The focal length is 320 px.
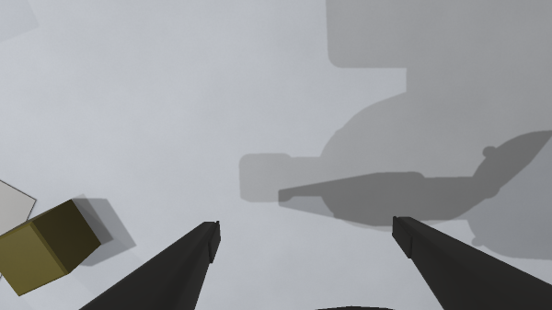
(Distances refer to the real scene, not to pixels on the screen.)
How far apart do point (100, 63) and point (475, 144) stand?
19.5cm

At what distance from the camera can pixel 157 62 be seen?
0.534 feet

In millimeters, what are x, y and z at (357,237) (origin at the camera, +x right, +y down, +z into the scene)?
(46, 46, 182)

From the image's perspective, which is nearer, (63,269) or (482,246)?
(63,269)

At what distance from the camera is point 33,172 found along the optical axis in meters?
0.179

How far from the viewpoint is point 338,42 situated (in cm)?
15.8

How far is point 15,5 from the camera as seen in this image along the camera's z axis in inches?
6.24

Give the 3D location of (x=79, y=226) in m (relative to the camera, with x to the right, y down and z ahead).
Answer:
(-0.107, 0.039, 0.178)

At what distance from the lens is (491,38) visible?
0.155 meters

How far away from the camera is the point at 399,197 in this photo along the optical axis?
17.6cm

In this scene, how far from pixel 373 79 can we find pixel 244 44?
6.6 centimetres

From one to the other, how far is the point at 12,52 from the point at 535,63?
0.849 feet

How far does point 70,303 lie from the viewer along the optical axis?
19.9 cm

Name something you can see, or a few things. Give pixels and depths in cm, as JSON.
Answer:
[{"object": "block", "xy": [42, 247], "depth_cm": 15.5}]

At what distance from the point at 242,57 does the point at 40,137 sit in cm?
11.7

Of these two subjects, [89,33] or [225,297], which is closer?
[89,33]

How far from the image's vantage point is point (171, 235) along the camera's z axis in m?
0.186
